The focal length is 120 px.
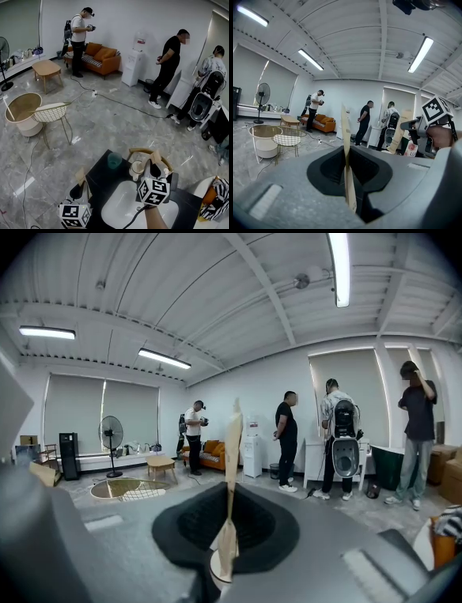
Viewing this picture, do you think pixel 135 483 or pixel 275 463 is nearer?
pixel 135 483

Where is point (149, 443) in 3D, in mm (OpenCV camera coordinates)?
(-2685, 829, 3446)

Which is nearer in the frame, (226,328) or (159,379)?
(226,328)

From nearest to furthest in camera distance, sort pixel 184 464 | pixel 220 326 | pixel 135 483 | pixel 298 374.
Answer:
pixel 135 483 < pixel 220 326 < pixel 298 374 < pixel 184 464

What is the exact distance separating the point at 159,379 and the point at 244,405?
3051mm

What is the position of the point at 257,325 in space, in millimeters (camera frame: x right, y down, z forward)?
(495, -1754, 1914)

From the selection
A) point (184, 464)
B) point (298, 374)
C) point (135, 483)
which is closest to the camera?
point (135, 483)

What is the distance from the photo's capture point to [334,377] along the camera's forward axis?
6.438 feet

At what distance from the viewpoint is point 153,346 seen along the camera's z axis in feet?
7.175

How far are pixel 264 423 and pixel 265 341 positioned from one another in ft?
6.195

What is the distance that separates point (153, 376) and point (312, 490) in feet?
16.550

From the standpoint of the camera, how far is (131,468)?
105.90 inches

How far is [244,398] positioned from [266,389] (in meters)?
0.595

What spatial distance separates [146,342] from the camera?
1957 mm

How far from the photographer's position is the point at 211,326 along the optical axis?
1909 mm

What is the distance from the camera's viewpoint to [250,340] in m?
2.364

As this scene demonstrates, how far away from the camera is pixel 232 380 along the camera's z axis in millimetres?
3324

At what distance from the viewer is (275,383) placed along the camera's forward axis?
2621 millimetres

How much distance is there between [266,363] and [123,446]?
15.055ft

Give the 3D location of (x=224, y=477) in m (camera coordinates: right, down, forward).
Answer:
(-0.148, 1.294, 2.439)

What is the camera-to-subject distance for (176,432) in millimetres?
4116

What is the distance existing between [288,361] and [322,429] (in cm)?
166.1

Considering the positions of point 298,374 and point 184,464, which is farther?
point 184,464
